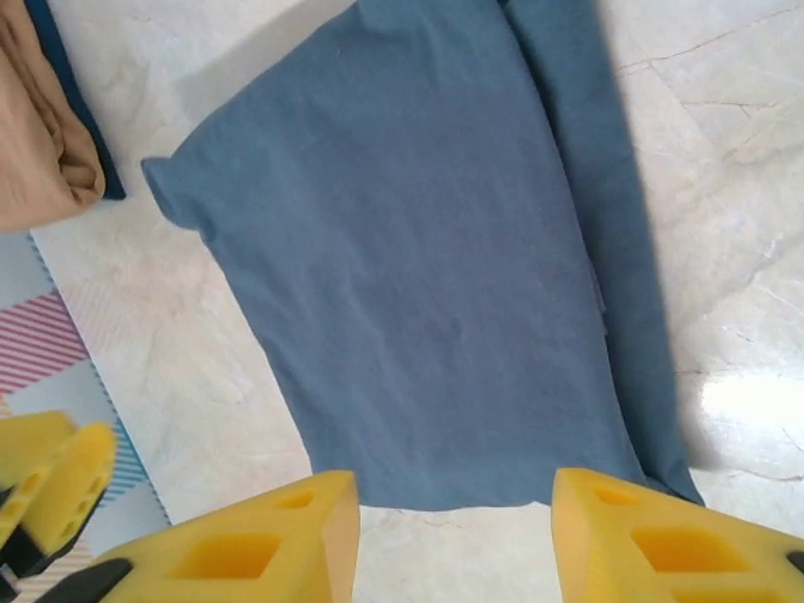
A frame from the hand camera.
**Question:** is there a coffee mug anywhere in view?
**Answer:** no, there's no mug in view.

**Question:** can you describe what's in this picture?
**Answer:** a folded blue-grey cloth lies on a pale marble-look surface in front of yellow gripper fingers, with a tan folded cloth and a patterned fabric off to the left.

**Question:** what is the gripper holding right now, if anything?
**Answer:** nothing, it looks empty

**Question:** In this image, how far are the gripper's fingertips from the tan shirt at [42, 161]? I need it in meters. Round it. Return JSON.
**Answer:** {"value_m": 0.41}

